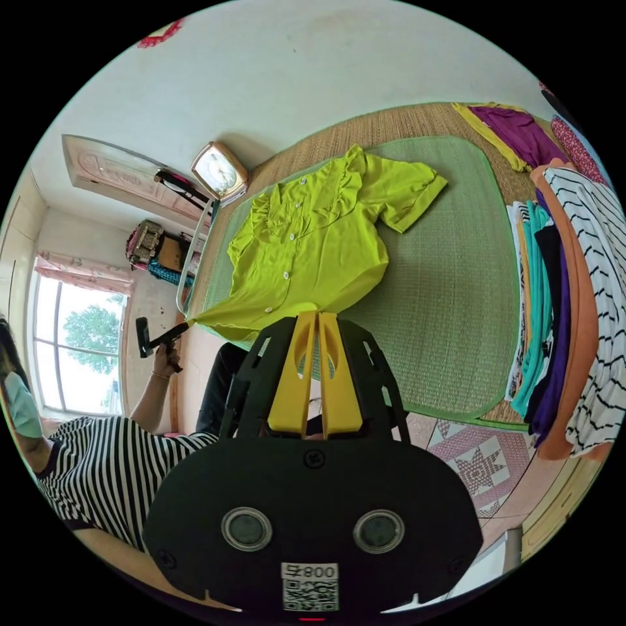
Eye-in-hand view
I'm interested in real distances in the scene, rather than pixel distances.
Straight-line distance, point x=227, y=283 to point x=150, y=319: three hundred seven centimetres.
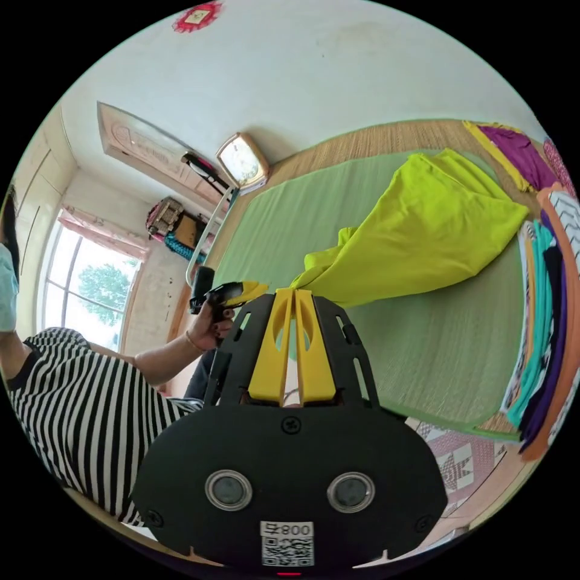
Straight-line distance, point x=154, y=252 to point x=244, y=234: two hundred eighty-eight centimetres.
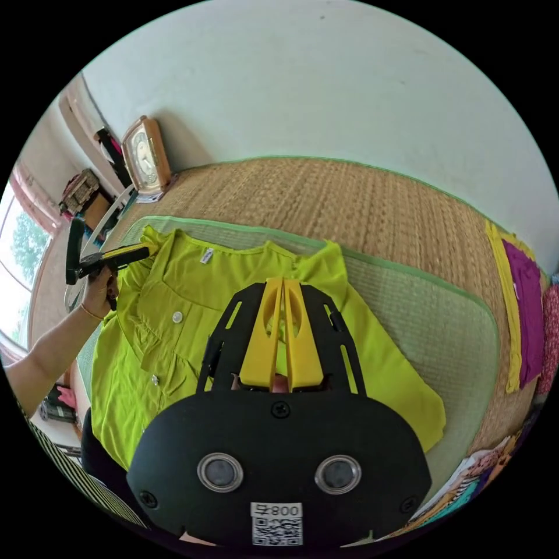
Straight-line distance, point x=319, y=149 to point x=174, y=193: fifty-five centimetres.
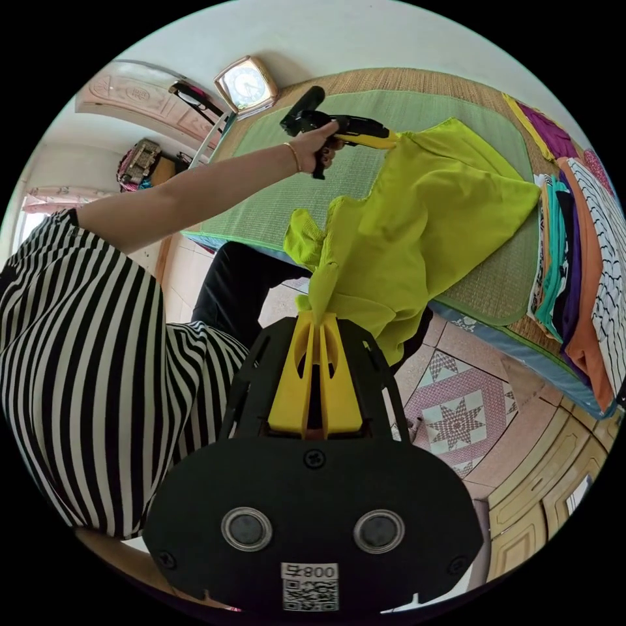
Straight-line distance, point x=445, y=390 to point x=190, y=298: two hundred fifty centimetres.
